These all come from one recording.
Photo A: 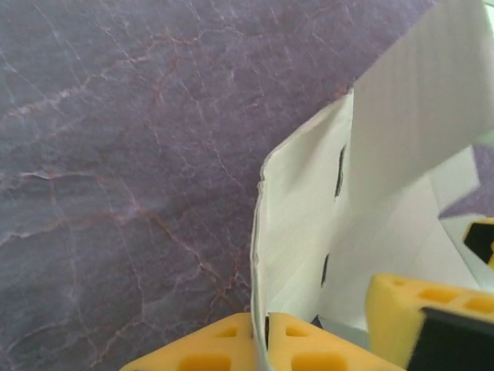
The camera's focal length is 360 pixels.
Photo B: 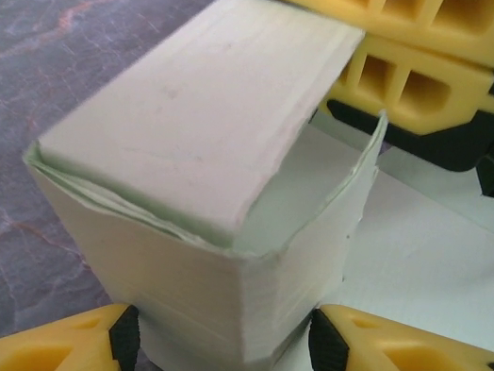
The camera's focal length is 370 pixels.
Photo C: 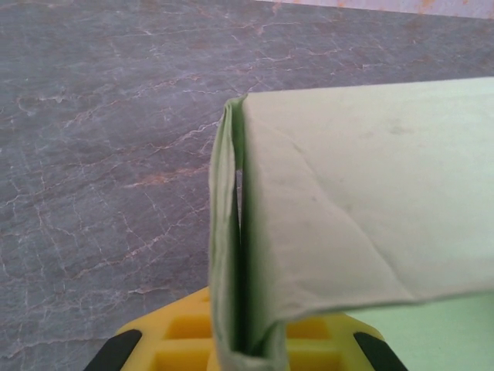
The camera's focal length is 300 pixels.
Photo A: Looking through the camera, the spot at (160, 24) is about 180 millimetres away.
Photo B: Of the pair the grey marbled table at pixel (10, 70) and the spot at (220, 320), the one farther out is the grey marbled table at pixel (10, 70).
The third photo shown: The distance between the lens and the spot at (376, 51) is 399 millimetres.
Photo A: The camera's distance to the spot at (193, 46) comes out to 187 millimetres.
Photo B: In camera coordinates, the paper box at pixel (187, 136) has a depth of 59 millimetres.
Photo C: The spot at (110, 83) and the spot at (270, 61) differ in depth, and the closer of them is the spot at (110, 83).
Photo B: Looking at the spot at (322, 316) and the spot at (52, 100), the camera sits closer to the spot at (322, 316).
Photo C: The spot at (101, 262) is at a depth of 191 millimetres.
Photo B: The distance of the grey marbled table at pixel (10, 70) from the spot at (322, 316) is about 197 millimetres.
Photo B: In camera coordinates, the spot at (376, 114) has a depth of 99 millimetres.
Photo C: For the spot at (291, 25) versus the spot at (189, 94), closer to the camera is the spot at (189, 94).
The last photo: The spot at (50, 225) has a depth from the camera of 200 millimetres.
